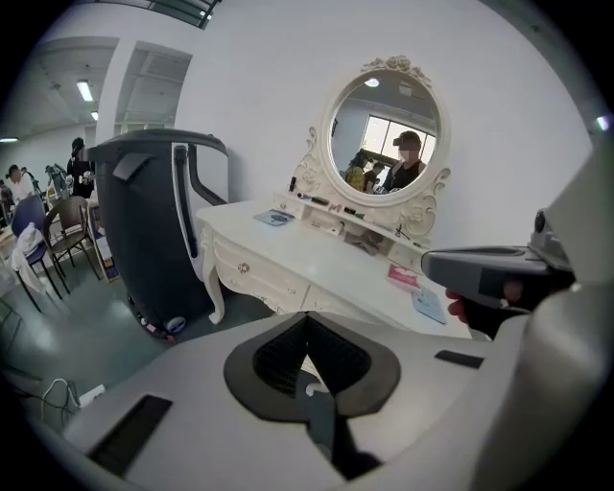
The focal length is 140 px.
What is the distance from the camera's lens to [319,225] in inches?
23.54

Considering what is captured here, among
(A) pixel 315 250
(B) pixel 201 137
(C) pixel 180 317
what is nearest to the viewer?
(A) pixel 315 250

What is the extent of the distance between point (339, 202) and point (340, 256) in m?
0.293

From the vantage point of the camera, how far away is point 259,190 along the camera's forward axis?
799mm

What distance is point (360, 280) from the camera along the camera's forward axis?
346mm

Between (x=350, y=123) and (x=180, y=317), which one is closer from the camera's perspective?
(x=350, y=123)

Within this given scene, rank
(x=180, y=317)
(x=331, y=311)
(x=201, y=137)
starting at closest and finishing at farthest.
(x=331, y=311) → (x=201, y=137) → (x=180, y=317)

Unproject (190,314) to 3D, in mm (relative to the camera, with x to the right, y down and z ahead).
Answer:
(-734, 446, 717)

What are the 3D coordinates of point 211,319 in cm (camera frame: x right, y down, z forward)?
(-62.2, 50.0, 78.4)

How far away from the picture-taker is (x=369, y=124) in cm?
47.9

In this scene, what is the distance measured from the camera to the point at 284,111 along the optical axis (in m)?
0.578

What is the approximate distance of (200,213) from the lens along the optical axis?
0.454 m

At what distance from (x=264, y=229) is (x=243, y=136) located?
28.33 inches

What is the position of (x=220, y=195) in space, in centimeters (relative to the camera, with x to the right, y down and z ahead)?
(-47.5, -26.8, 70.6)

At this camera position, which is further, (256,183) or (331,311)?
(256,183)

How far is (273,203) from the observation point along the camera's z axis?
625 millimetres

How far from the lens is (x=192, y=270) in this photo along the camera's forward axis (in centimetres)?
66.5

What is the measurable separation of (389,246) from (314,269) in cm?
34.1

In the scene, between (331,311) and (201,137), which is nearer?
(331,311)

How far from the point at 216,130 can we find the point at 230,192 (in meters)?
0.518

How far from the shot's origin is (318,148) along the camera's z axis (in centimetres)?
57.3

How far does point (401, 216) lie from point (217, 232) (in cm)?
67.0

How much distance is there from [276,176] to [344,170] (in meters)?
0.353
